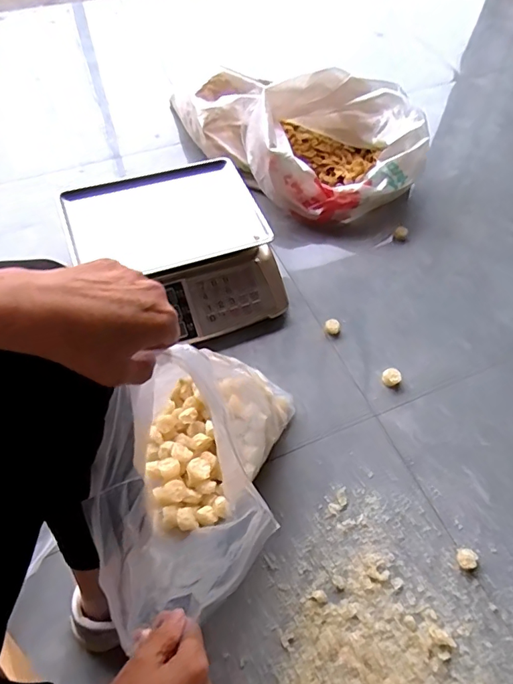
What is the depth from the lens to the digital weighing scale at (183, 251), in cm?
87.2
